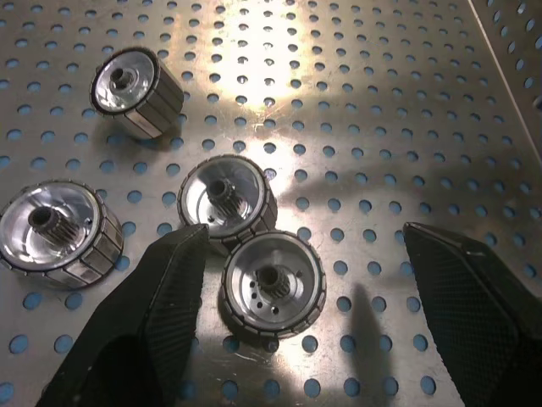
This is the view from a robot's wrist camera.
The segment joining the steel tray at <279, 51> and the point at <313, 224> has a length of 110 millimeters.
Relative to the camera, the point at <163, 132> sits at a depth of 160 millimeters.
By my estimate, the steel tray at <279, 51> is 193 millimeters from the camera.
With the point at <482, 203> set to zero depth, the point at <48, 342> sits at -44 millimeters.
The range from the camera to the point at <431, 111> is 184 millimeters.
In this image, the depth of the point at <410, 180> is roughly 162 millimeters.
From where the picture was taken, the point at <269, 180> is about 155 millimeters away.
